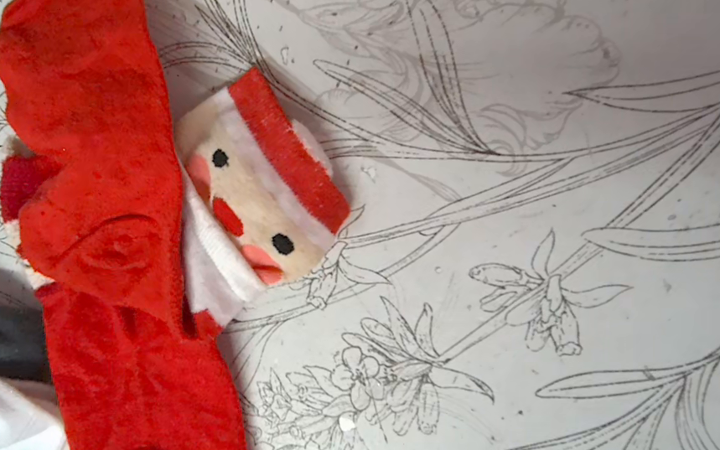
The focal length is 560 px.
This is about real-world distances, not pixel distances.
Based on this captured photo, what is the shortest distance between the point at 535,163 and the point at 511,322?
0.172ft

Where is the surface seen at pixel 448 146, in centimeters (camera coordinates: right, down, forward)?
(2.9, -2.8, 22.1)

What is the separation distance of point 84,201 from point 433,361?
14.6 cm

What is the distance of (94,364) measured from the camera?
239mm

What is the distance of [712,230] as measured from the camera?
0.701 feet

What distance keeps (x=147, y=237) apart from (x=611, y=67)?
0.571ft

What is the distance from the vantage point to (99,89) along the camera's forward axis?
0.20 metres

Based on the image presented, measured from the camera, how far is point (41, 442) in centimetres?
24.2

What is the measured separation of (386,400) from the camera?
232 millimetres

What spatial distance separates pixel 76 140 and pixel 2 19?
0.275 ft

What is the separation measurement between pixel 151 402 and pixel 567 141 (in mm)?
185

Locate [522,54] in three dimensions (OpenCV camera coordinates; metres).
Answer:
(0.053, -0.056, 0.215)

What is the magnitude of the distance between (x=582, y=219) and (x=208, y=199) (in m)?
0.13

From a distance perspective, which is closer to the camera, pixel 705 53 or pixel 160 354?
pixel 705 53

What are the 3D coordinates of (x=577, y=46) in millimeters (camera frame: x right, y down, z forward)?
(69, -57, 212)

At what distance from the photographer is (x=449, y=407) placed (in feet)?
0.75

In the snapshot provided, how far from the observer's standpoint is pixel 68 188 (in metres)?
0.20

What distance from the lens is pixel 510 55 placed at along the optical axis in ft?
0.71

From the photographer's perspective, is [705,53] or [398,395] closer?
[705,53]

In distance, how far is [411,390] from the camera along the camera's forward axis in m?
0.23
